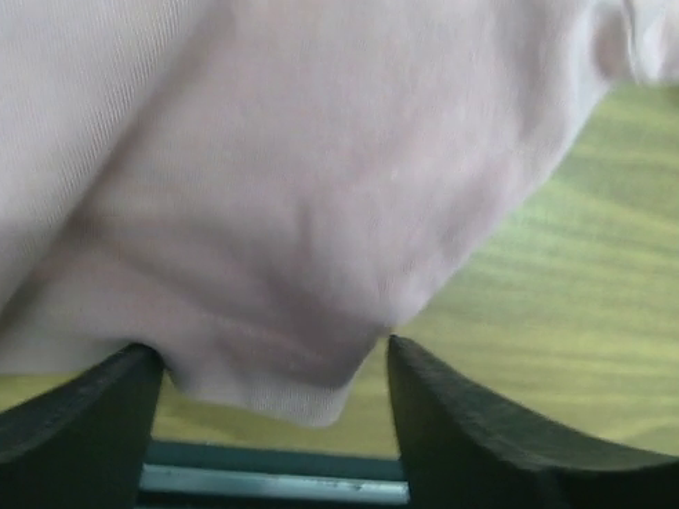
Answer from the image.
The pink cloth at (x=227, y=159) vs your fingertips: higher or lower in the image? higher
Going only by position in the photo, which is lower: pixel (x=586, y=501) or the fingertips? pixel (x=586, y=501)
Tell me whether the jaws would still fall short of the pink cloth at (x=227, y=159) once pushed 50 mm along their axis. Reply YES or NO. NO
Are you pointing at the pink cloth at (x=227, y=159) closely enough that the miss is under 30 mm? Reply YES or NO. NO
